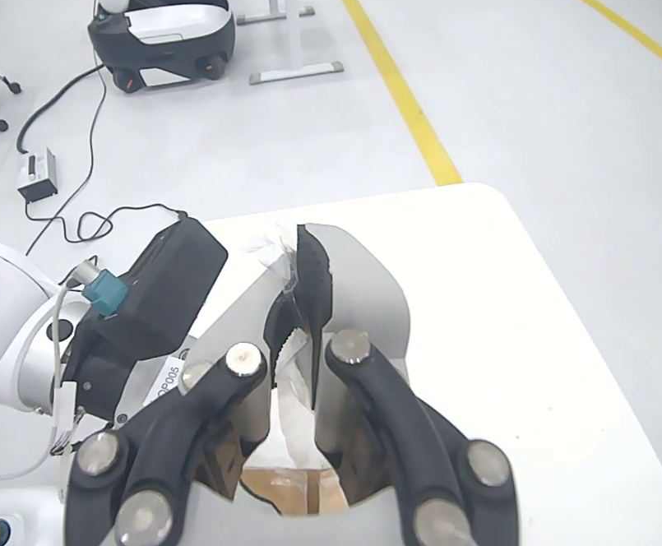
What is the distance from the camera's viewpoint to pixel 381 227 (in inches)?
24.00

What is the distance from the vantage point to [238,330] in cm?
9.8

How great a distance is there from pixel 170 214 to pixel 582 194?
1492mm

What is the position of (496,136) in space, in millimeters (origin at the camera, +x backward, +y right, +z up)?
(-1576, 655, 548)

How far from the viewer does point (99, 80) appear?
73.52 inches

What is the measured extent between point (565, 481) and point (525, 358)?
0.14 meters

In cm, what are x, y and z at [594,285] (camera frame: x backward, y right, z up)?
(-122.9, 80.4, -4.0)

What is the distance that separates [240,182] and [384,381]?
4.766 feet

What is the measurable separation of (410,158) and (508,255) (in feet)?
3.33

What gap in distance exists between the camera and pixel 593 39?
1995mm

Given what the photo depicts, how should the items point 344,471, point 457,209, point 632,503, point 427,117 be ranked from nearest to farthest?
point 344,471
point 632,503
point 457,209
point 427,117

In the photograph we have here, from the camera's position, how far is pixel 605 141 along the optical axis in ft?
5.16

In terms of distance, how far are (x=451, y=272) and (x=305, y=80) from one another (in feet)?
5.07

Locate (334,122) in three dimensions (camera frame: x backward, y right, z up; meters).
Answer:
(-1.616, 0.002, 0.630)

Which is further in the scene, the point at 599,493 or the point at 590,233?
the point at 590,233

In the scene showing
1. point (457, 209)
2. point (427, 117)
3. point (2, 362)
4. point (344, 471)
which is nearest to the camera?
point (344, 471)

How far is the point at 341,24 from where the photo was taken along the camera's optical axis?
2.06m

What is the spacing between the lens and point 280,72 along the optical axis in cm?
178.3

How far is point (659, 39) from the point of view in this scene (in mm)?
2006

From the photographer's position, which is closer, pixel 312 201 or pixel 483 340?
pixel 483 340

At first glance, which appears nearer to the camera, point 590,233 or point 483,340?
point 483,340

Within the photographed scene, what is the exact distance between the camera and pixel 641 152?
154.2 centimetres

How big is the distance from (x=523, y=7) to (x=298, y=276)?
2790 millimetres
